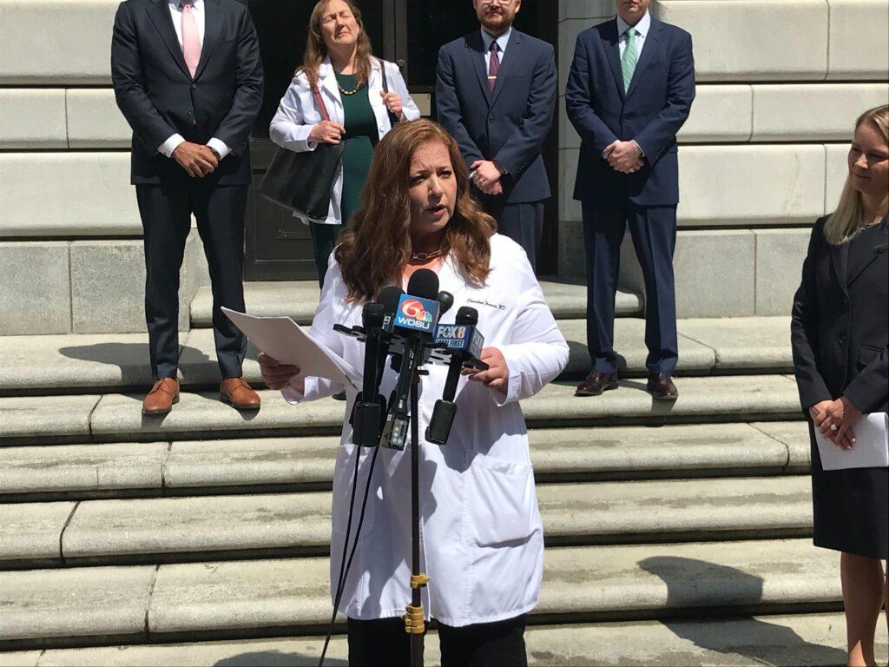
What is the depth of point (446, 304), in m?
2.922
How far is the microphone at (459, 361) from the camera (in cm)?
289.8
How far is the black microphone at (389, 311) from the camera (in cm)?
291.4
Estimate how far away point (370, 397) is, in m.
2.889
